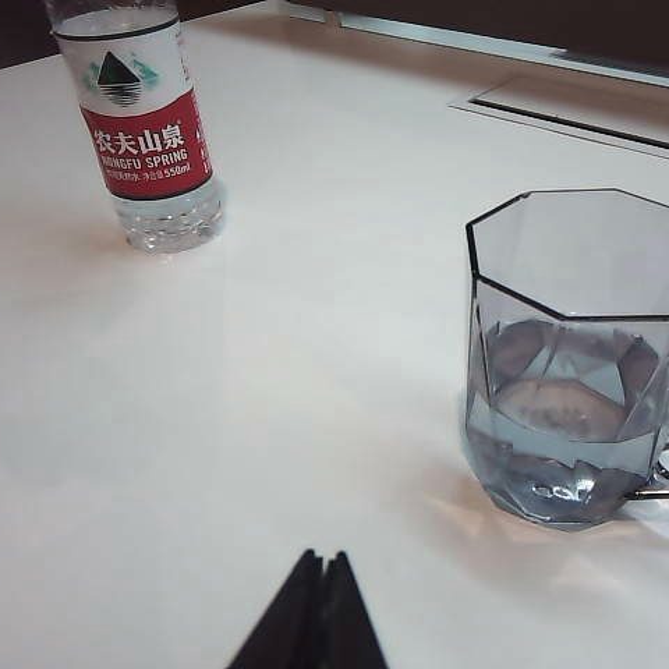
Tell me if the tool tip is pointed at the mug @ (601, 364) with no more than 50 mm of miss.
No
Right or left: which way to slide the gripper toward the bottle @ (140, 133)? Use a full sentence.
Relative to my fingers, the bottle @ (140, 133) is on my left.
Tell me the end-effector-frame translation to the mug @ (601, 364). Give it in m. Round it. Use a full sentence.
The TCP reaches the mug @ (601, 364) after a tool-frame translation of 0.07 m to the right, 0.02 m down and 0.09 m forward.
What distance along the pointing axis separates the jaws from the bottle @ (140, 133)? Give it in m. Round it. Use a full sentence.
Looking down the gripper's axis, the fingertips are behind the bottle @ (140, 133) by 0.30 m.
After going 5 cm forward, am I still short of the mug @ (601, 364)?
Yes
